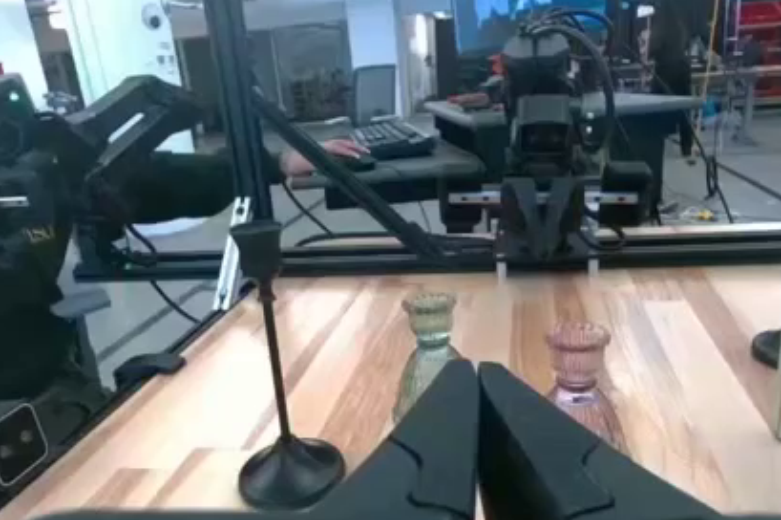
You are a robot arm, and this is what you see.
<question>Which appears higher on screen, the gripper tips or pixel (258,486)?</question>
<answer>The gripper tips.</answer>
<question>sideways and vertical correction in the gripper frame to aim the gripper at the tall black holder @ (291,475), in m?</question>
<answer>0.090 m left, then 0.194 m down.</answer>
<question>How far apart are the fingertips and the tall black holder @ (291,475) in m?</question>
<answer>0.310 m.</answer>
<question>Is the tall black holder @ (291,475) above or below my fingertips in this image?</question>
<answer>Below.</answer>
